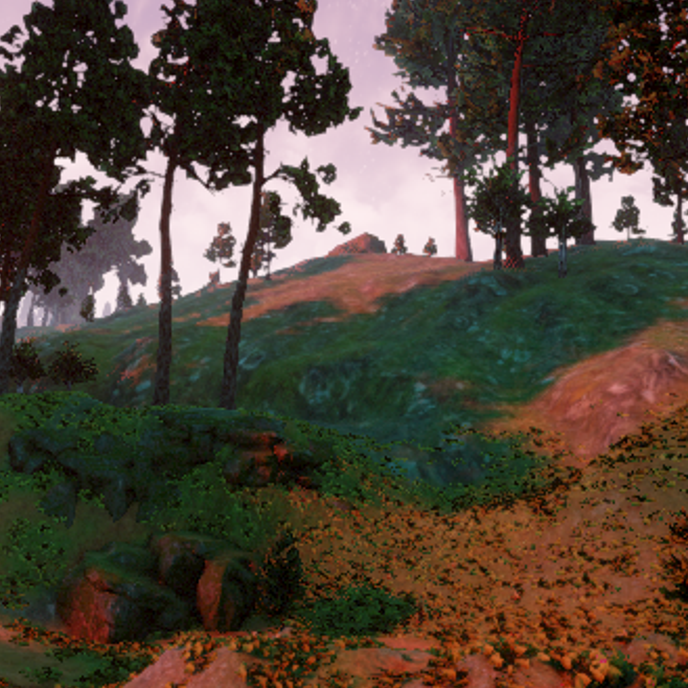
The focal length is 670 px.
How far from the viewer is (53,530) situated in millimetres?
28890

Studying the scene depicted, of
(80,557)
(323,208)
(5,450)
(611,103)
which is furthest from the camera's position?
(611,103)

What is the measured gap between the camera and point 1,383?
1446 inches

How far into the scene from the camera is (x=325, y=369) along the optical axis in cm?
4742

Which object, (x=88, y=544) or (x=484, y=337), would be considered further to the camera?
(x=484, y=337)

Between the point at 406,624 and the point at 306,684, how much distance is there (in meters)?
11.7

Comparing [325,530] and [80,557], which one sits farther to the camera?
[325,530]

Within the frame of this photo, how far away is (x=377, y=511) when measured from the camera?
109ft

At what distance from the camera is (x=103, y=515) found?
3036 cm

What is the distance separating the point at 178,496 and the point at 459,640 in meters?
13.4

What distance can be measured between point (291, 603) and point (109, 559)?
742 centimetres

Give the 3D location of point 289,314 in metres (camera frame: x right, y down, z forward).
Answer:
(-5.10, -2.85, 59.81)

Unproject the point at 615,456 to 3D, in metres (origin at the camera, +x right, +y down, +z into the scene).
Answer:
(11.32, 4.47, 32.41)

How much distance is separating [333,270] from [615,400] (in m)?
43.1

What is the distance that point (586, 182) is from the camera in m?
73.6

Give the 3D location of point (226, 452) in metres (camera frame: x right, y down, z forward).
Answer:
(-5.76, 4.98, 32.57)

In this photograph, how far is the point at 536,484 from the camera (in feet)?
114

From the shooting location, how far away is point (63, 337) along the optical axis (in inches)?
2371

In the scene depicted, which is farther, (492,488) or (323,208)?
(323,208)

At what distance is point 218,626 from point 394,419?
17794 mm

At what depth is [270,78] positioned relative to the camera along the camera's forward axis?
3995 cm

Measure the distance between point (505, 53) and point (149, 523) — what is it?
61286 mm

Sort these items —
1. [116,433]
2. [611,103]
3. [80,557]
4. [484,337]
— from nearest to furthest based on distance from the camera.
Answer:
1. [80,557]
2. [116,433]
3. [484,337]
4. [611,103]
